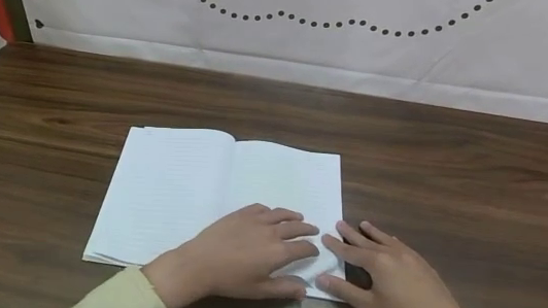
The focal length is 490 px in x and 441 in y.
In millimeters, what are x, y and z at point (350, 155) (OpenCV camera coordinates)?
(99, 1, 678)

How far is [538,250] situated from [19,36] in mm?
802

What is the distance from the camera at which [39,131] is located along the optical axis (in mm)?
645

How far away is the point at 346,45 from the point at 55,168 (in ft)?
1.484

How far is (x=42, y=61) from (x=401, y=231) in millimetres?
594

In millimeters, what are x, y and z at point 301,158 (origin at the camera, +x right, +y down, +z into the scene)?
(35, 6, 663)

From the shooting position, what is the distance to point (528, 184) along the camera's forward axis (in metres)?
0.692

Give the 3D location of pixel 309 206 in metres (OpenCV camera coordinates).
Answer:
(0.041, 0.068, 0.621)

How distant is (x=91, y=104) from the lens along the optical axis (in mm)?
683

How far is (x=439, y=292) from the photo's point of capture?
1.648 ft

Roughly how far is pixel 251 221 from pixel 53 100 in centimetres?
38.3

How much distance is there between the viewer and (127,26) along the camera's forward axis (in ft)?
2.363

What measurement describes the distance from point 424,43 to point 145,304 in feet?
1.734

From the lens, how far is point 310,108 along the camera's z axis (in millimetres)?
730

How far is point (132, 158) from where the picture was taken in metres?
0.624

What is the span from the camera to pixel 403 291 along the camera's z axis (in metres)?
0.499

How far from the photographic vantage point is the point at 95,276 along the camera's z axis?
533 millimetres

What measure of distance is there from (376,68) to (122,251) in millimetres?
457
